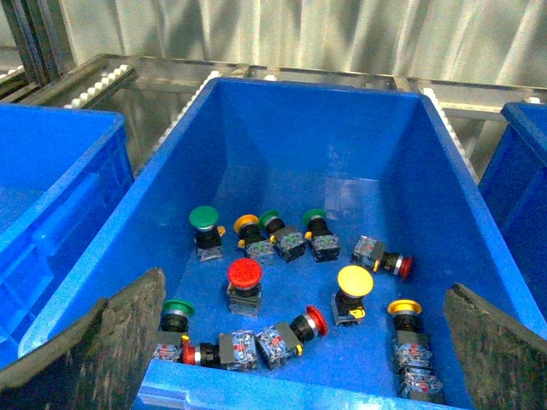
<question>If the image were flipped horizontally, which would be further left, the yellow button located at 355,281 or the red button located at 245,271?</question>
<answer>the yellow button</answer>
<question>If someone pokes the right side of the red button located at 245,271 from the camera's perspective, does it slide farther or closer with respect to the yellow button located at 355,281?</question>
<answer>farther</answer>
